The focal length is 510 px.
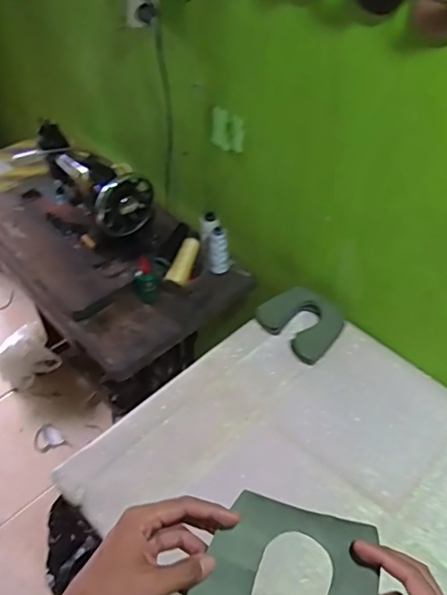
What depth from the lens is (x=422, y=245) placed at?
82.1cm

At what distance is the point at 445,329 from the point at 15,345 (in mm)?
1420

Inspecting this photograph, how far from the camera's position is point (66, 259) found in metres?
1.13

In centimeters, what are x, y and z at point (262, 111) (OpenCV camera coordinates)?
(7.3, -35.3, 95.8)

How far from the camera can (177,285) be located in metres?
1.11

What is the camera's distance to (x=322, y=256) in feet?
3.43

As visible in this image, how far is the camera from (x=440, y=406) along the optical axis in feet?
3.02

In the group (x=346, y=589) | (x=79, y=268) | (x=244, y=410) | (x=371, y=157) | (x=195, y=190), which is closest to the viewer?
(x=346, y=589)

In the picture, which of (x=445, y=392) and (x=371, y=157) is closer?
(x=371, y=157)

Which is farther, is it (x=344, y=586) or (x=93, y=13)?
(x=93, y=13)

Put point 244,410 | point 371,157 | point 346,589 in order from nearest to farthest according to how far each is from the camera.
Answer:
point 346,589 → point 371,157 → point 244,410

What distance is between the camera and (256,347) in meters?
1.00

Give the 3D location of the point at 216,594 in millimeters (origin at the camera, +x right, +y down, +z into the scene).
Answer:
(-5, 242, 414)

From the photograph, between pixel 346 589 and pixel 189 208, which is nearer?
pixel 346 589

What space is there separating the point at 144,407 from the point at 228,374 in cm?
16.8

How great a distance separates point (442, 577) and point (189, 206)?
0.92m

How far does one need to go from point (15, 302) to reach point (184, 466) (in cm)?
154.5

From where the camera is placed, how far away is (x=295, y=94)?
2.874 feet

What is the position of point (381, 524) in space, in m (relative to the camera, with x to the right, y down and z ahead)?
(0.242, 0.347, 0.778)

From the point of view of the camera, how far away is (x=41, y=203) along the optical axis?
134.3 cm

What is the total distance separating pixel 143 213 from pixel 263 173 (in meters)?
0.27

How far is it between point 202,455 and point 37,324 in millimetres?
1245

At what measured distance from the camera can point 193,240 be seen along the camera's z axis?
1118 millimetres
